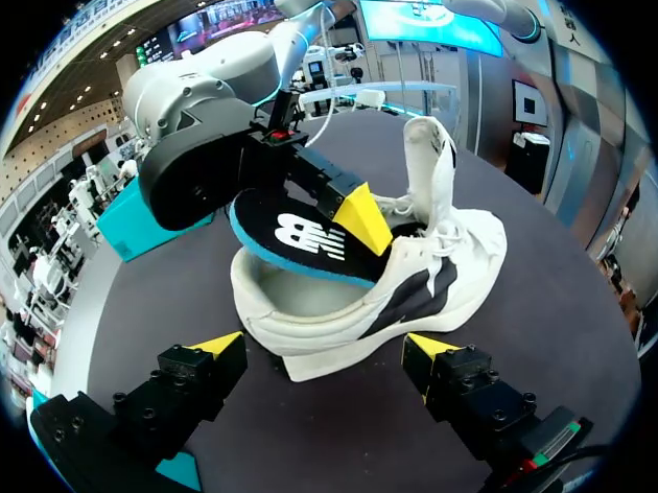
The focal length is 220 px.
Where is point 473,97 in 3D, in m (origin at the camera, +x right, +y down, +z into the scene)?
(1.180, -1.223, 1.201)

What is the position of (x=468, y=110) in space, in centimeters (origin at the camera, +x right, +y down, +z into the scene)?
(115.8, -114.0, 130.2)

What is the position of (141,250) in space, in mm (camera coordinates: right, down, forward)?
(-449, 5, 389)

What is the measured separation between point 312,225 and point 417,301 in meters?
0.09

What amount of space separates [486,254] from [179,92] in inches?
12.15

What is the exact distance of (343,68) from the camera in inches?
162.18

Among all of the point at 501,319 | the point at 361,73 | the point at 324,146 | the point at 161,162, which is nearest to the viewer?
the point at 161,162

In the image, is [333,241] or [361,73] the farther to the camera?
[361,73]

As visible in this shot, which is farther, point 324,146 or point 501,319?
point 324,146

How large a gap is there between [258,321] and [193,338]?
16.8 cm

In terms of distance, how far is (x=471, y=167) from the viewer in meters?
0.39

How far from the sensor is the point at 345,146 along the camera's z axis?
554 mm

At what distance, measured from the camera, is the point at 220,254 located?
0.33 meters

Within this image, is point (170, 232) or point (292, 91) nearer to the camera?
point (292, 91)

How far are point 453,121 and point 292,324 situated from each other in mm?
2881

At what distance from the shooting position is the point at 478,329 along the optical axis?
0.579ft

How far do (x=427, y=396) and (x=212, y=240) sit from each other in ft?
1.29

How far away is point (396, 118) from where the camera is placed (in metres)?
0.73

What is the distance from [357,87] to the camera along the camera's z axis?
181.8cm

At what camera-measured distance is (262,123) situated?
0.414 feet

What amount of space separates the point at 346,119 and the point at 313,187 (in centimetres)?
81.7

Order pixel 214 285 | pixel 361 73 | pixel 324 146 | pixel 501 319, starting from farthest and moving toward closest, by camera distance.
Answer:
pixel 361 73, pixel 324 146, pixel 214 285, pixel 501 319

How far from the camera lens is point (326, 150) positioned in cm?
55.3
